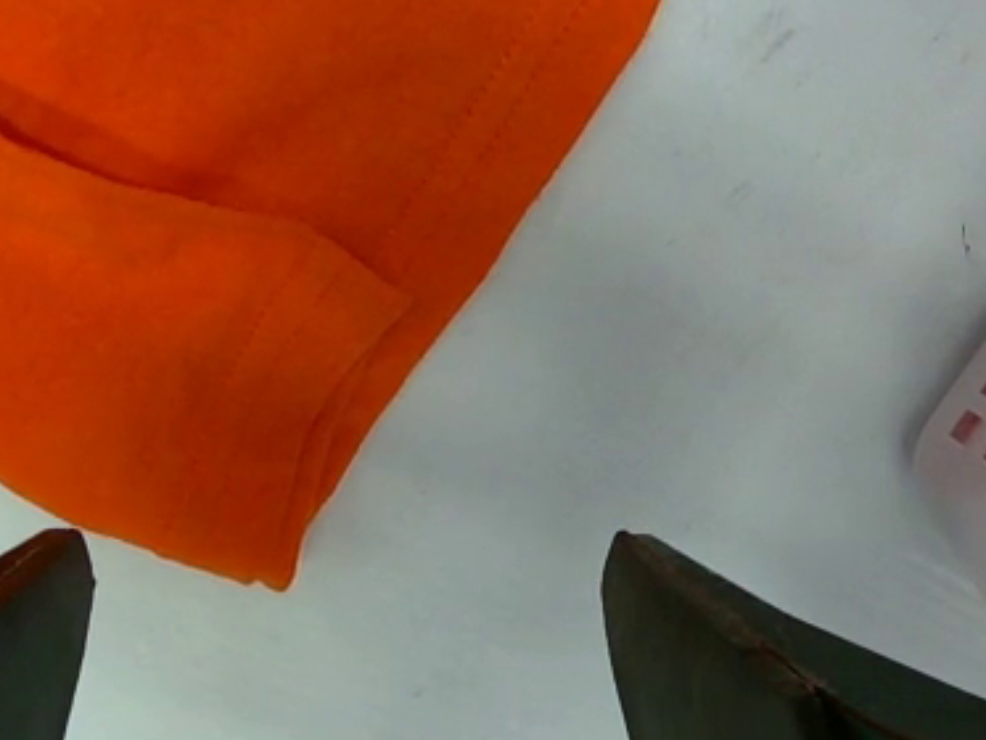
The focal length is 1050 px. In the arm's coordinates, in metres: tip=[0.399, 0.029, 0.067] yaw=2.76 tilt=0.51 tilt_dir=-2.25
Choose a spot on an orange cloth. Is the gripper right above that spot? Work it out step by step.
Orange cloth: pixel (67, 128)
Going straight down, the gripper lands at: (296, 405)
Offset right in the image: about -0.039 m
Offset up in the image: about 0.053 m
Image right, in the arm's axes = (cos(yaw), sin(yaw)) = (cos(2.76), sin(2.76)) = (-0.928, 0.372)
Image up, in the arm's axes = (-sin(yaw), cos(yaw)) = (-0.372, -0.928)
Move = offset right * image right + offset up * image up = -0.039 * (-0.928, 0.372) + 0.053 * (-0.372, -0.928) = (0.016, -0.064) m
Goal = tip + move = (0.399, 0.029) + (0.016, -0.064) = (0.415, -0.035) m
Length of the move = sqrt(0.016^2 + (-0.064)^2) = 0.066 m
Lined up (within 0.02 m)? 0.066 >= 0.02, so no
